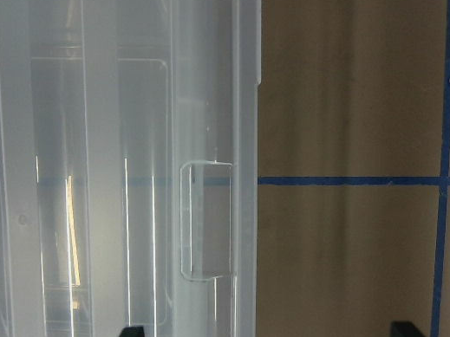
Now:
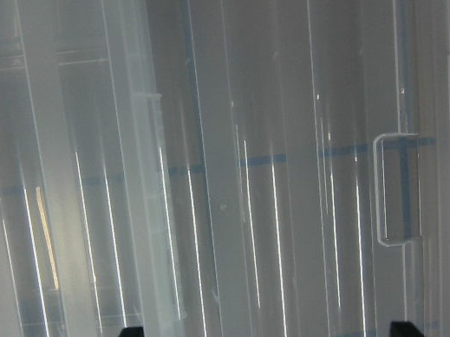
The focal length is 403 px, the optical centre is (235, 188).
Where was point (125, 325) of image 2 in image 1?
[152, 334]
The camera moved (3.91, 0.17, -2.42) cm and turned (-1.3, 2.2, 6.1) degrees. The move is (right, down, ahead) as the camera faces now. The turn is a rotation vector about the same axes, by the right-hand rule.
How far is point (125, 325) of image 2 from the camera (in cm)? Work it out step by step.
Same point in image 1: (152, 334)
Lens distortion: small
Without the rotation = (152, 334) rotated by (1.3, -2.2, -6.1) degrees = (152, 334)
Disparity in x = 152 - 125 = 27 px
Pixels from centre = 152 - 235 = -83 px
Depth = (focal length · move right - pixels from centre · move ahead) / disparity = (403 · 3.91 - (-83) · (-2.42)) / 27 = (1575.73 - 200.86) / 27 = 1374.87 / 27 = 50.9 cm
